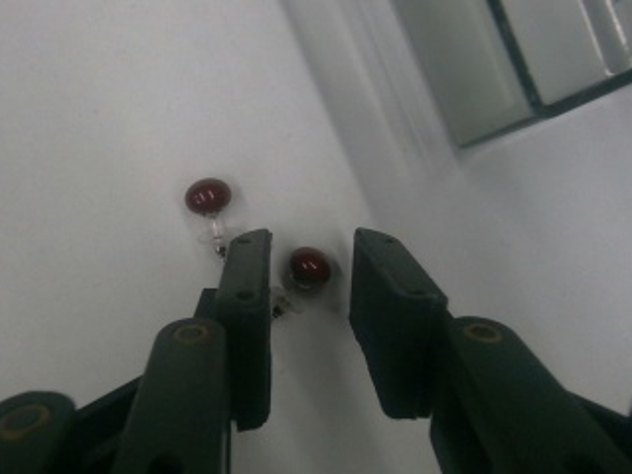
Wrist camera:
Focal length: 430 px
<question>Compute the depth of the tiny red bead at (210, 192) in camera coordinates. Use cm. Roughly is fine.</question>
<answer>10 cm.</answer>
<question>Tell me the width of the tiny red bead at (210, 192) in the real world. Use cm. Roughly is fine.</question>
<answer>1 cm.</answer>
